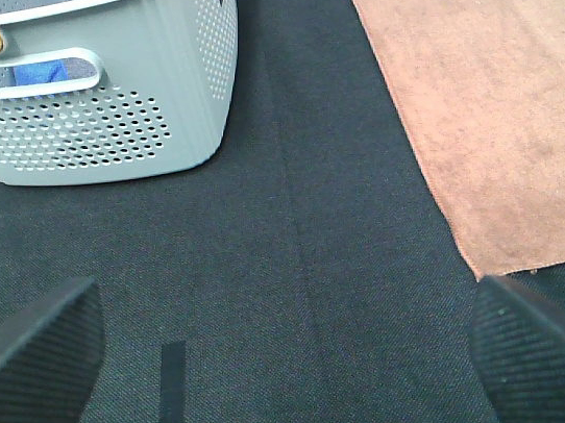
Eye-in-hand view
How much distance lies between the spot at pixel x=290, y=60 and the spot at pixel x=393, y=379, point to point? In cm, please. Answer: 34.8 centimeters.
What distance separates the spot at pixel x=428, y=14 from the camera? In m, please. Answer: 0.571 meters.
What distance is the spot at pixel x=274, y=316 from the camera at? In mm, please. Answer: 375 millimeters.
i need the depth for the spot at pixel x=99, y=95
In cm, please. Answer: 37.5 centimeters.
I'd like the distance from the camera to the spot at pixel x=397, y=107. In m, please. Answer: 0.489 meters.
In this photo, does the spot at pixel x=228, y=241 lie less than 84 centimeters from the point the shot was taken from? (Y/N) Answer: Y.
